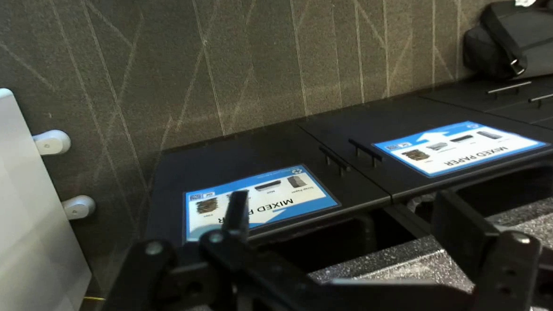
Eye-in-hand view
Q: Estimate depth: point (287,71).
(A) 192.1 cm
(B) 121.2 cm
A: (B) 121.2 cm
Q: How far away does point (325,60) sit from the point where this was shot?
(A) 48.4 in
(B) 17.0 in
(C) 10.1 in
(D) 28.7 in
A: (A) 48.4 in
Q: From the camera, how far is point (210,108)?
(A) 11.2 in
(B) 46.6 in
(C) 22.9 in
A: (B) 46.6 in
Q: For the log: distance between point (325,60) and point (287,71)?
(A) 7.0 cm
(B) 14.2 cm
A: (B) 14.2 cm
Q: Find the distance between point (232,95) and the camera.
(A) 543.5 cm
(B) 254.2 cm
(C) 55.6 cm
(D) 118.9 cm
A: (D) 118.9 cm
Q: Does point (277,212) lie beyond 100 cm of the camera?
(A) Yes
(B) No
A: (B) No
